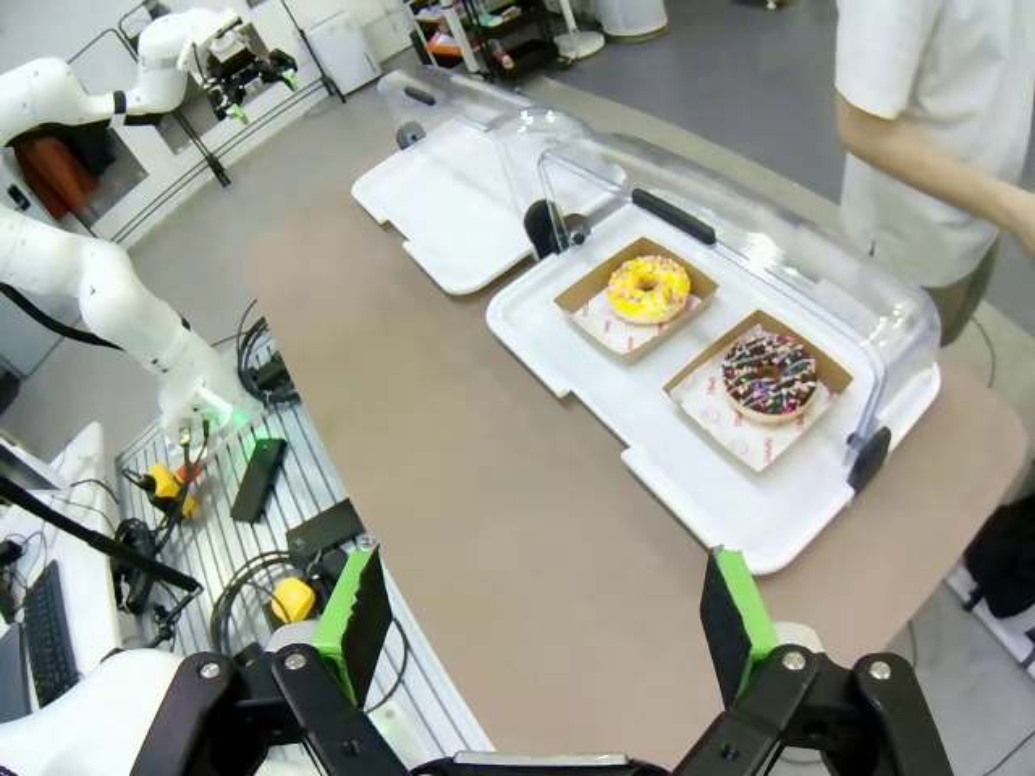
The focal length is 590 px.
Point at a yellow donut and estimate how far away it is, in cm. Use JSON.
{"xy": [649, 290], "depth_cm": 64.6}
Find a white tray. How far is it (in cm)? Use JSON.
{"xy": [767, 513], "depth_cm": 47.8}
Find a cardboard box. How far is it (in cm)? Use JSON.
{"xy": [626, 340], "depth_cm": 62.7}
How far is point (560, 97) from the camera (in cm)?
277.5
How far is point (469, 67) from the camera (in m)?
2.959
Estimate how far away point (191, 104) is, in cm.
325.5
